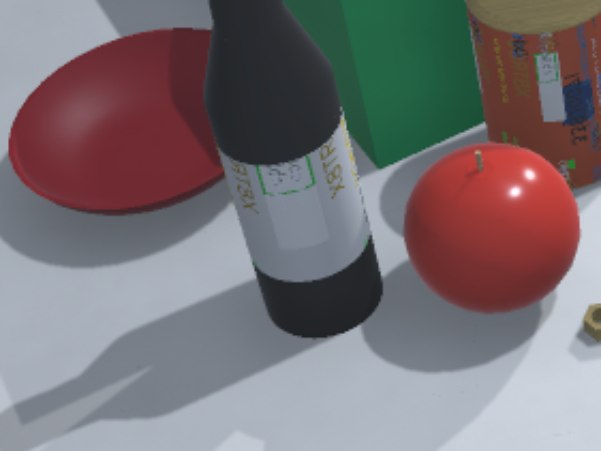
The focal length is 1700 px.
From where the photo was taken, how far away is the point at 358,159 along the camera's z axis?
3.050ft

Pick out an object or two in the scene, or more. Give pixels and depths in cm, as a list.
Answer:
- bottle (281, 135): 75.0 cm
- can (555, 56): 81.6 cm
- bowl (120, 127): 98.5 cm

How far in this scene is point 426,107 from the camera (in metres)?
0.91

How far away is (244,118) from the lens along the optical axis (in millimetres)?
746

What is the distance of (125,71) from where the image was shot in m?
1.00

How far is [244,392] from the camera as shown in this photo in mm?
822

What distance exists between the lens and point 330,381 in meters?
0.82

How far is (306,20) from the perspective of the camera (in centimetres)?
92.5

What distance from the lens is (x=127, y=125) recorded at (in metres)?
0.99
